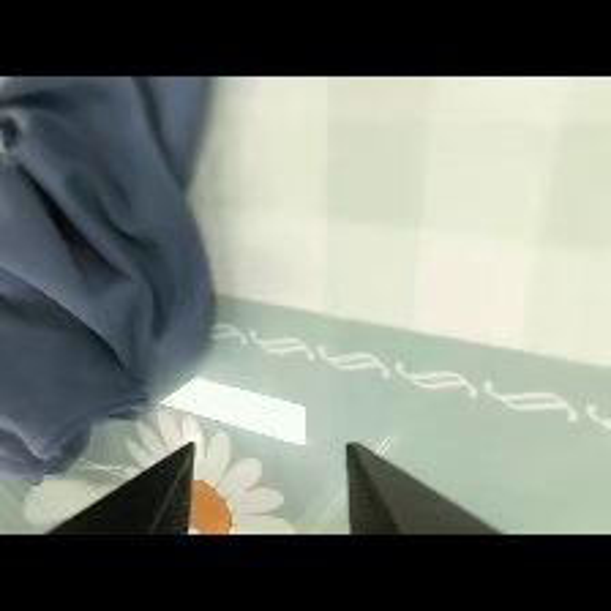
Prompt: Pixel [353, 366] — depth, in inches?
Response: 11 inches

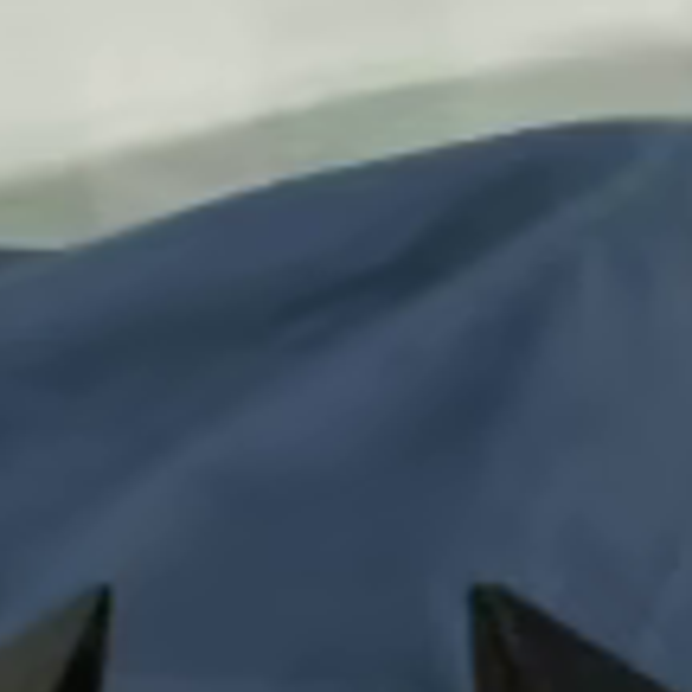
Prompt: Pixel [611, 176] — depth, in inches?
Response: 10 inches

